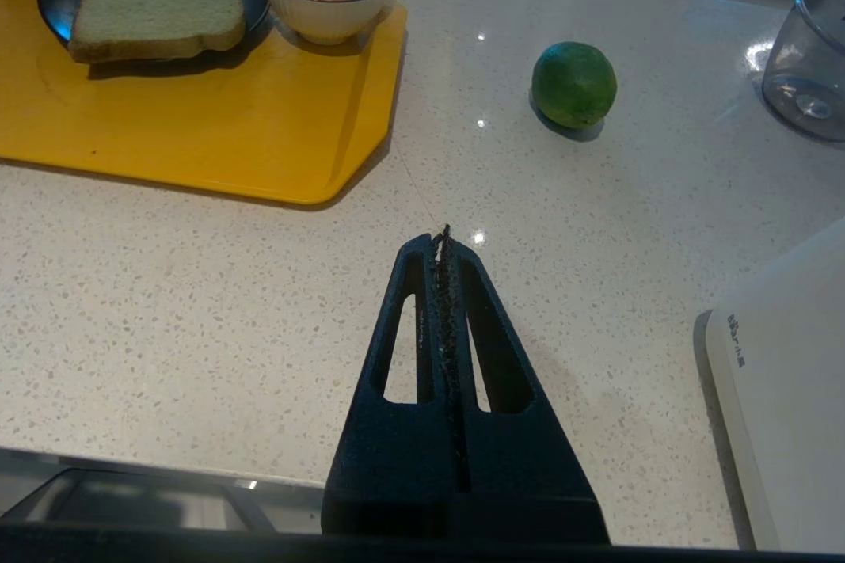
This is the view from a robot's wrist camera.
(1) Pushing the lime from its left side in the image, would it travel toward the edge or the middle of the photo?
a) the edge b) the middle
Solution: a) the edge
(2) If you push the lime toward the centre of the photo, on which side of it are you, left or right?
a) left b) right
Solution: b) right
